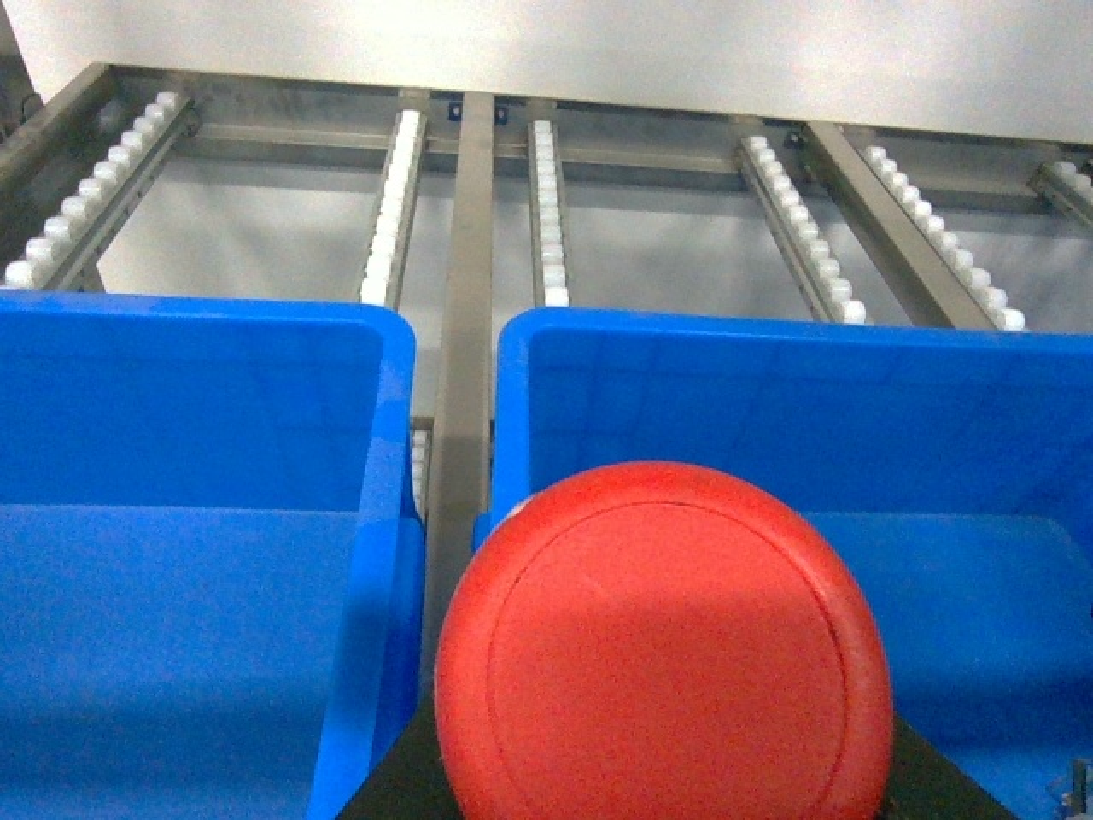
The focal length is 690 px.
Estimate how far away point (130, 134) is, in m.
0.77
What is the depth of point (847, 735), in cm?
6.1
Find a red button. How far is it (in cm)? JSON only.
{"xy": [661, 641], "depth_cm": 6.3}
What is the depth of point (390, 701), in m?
0.22
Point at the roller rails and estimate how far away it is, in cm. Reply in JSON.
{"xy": [549, 188], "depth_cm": 79.3}
